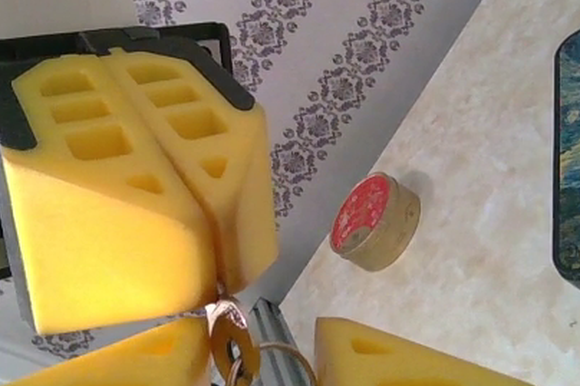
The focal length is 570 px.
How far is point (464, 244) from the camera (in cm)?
48.1
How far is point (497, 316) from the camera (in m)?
0.406
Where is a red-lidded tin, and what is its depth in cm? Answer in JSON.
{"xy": [376, 223], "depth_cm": 54.8}
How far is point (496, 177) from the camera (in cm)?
49.4
